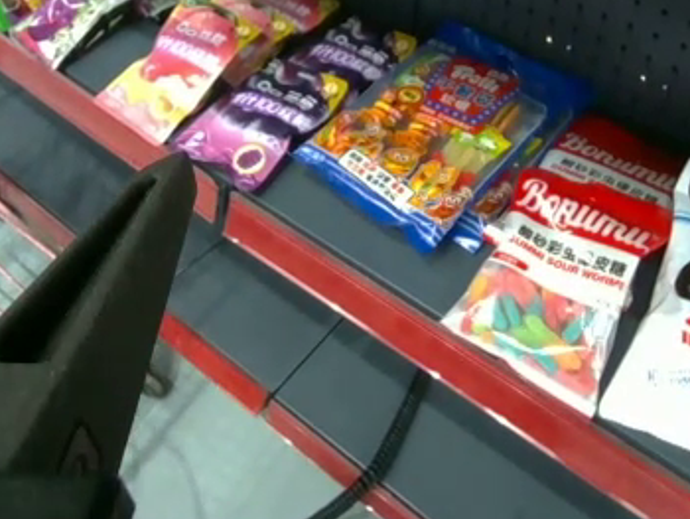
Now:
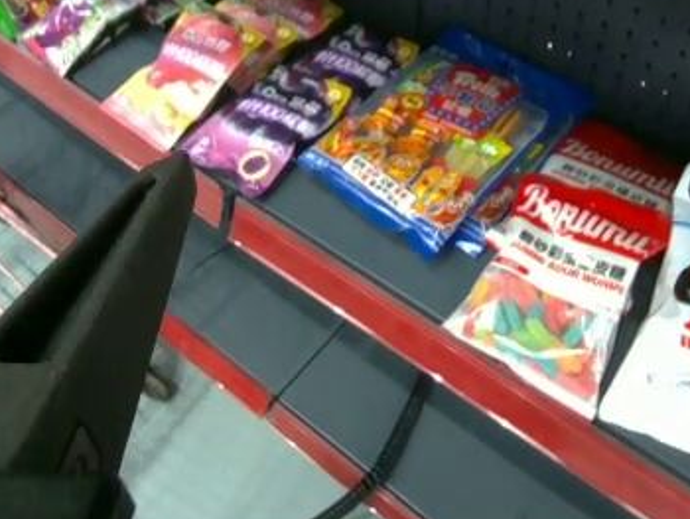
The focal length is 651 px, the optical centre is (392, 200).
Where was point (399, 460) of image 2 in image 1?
[395, 458]
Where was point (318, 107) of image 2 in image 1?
[314, 101]
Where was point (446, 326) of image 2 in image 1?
[444, 322]
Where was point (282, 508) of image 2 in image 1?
[279, 506]
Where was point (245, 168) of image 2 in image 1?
[240, 162]
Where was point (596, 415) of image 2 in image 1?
[595, 412]
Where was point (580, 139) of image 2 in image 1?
[579, 133]
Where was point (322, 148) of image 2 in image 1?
[318, 143]
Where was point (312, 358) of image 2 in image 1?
[308, 355]
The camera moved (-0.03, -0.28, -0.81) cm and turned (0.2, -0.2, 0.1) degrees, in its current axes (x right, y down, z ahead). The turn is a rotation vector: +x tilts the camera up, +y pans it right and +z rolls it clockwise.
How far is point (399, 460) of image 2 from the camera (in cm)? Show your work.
Match in image 1: (395, 458)
Lens distortion: small
With the camera's turn undone = (395, 458) rotated by (-0.2, 0.2, -0.1) degrees = (398, 461)
Shift in x = 398 - 399 = -1 px, too small to triangulate
Depth: about 84.2 cm
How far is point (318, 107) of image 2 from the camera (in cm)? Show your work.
Match in image 1: (314, 101)
Lens distortion: small
With the camera's turn undone = (314, 101) rotated by (-0.2, 0.2, -0.1) degrees = (316, 103)
Shift in y = 103 - 107 = -4 px, too small to triangulate
Depth: about 65.8 cm
